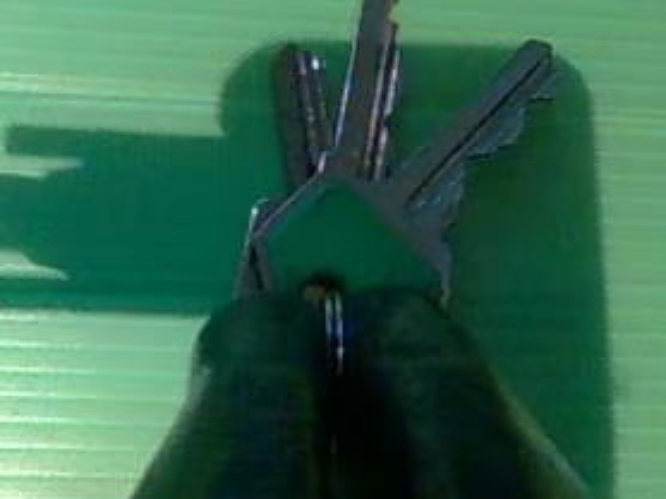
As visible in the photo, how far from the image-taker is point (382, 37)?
12.2cm

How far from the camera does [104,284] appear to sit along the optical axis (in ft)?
0.377

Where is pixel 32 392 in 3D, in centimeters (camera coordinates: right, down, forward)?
(-3.6, 1.7, 11.3)

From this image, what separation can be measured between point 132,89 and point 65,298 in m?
0.027

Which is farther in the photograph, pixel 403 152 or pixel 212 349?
pixel 403 152

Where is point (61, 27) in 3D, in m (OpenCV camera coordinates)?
(-0.034, -0.027, 0.118)

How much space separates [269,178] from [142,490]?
53mm

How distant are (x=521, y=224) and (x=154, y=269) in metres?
0.045

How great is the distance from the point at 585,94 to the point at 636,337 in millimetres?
31

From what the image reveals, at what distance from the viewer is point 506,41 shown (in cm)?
12.6

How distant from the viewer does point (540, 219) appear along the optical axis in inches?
4.81

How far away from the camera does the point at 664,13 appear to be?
132 millimetres

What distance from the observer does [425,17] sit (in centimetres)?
12.4

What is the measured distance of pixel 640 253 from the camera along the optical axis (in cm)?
12.4

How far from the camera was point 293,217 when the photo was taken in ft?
0.387

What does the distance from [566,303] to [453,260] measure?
1.5 centimetres

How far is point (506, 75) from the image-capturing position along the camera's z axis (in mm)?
121

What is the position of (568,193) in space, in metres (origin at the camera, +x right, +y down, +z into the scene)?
(0.029, -0.007, 0.123)

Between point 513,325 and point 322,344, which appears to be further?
point 513,325
